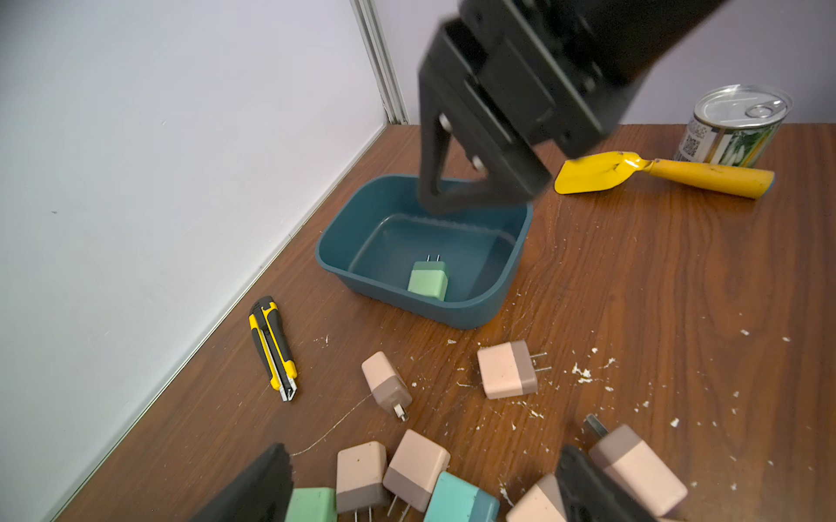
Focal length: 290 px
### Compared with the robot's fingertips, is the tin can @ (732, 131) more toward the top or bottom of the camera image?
top

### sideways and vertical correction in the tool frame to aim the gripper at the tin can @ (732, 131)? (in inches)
right: 12.4 in, then up: 3.3 in

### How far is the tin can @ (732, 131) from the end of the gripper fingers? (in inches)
16.6 in

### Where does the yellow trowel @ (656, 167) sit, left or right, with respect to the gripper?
right

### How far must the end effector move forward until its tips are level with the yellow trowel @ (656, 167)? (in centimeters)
29.6 cm

